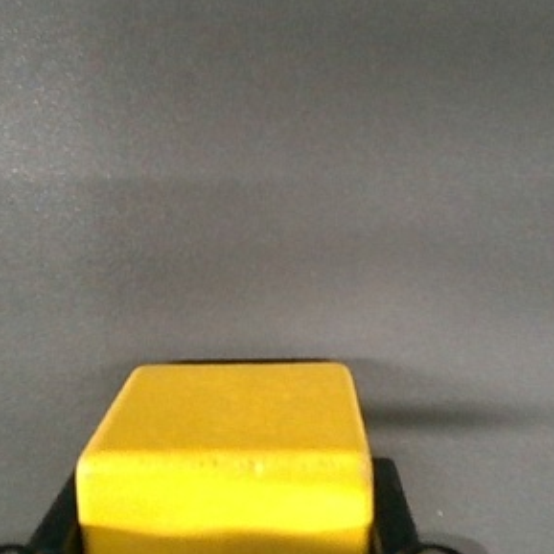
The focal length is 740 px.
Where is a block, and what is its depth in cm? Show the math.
Position in the image: (225, 493)
Endpoints: (83, 531), (370, 531)
Size in pixels = 370 - 83 = 287 px
Actual size ≈ 4.8 cm
Distance from the camera = focal length * actual size / size in pixels = 740 * 4.8 / 287 = 12.4 cm
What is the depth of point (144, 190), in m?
0.173
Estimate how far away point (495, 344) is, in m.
0.178
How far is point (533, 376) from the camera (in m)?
0.179
